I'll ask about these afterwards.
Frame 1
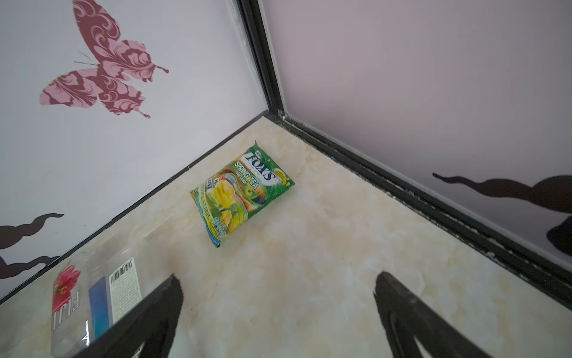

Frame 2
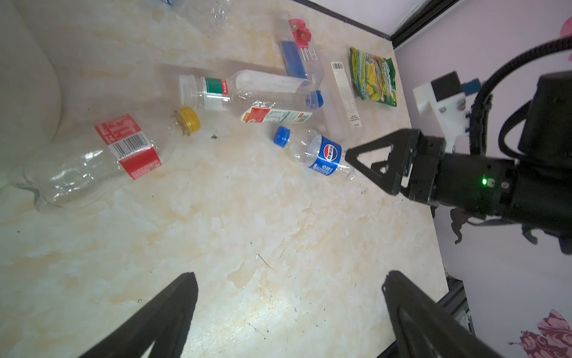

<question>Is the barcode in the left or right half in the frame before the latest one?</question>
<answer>left</answer>
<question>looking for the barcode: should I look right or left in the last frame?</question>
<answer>left</answer>
